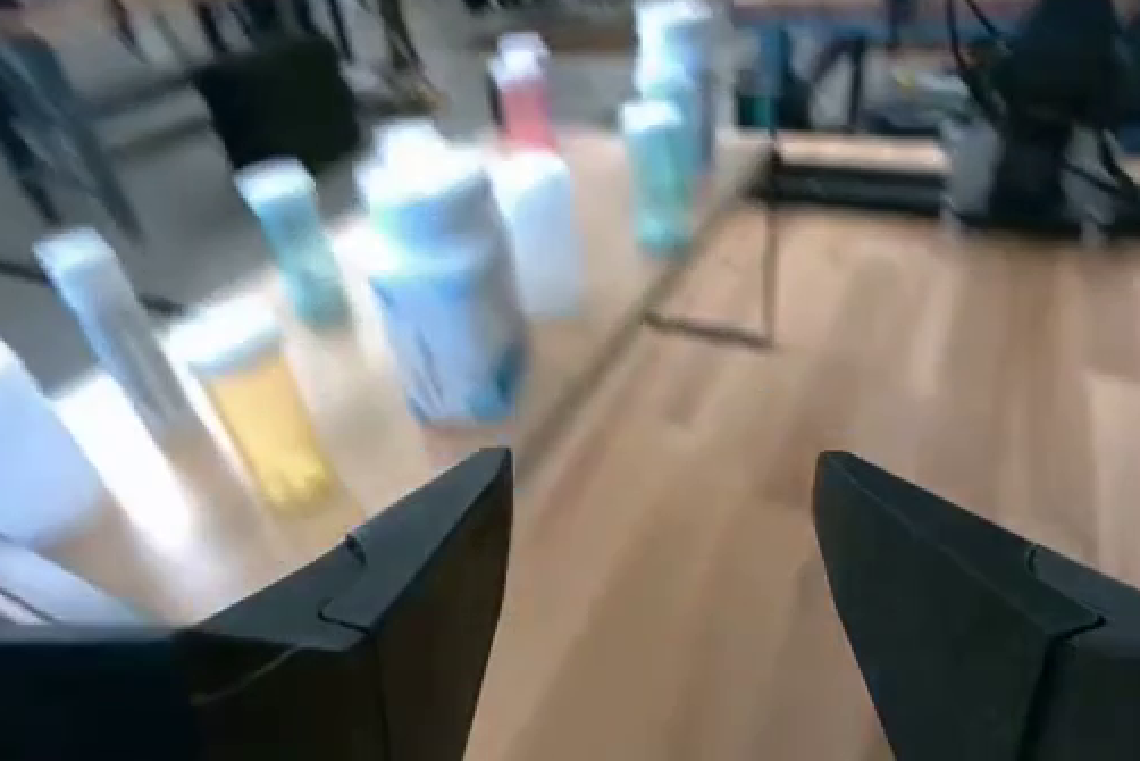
Gust hitting the bottle at pixel x=73, y=253 on its centre-facing side: would it move left or right in the photo? -> Left
Gust hitting the bottle at pixel x=73, y=253 on its outward-facing side: would it move left or right in the photo? -> Right
